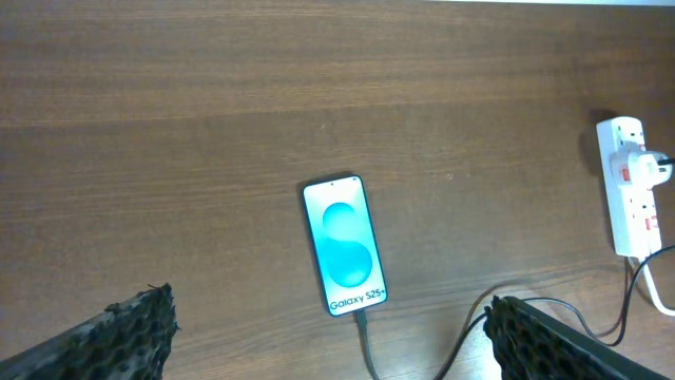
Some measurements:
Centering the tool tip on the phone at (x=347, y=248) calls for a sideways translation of 1.1 centimeters right.
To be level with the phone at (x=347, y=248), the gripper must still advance 26.8 centimeters.
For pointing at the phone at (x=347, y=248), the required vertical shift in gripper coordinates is down.
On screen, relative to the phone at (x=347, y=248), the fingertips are lower.
